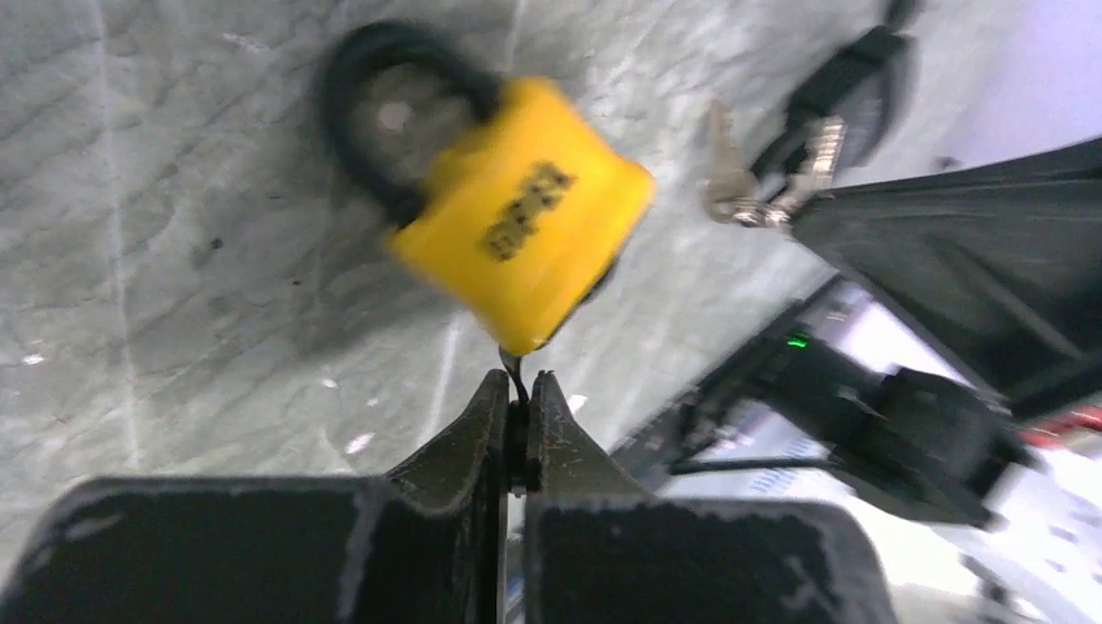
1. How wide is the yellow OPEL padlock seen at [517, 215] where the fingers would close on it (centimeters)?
Looks like 4.4 centimetres.
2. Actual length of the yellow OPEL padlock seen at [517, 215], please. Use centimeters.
About 6.6 centimetres, I think.
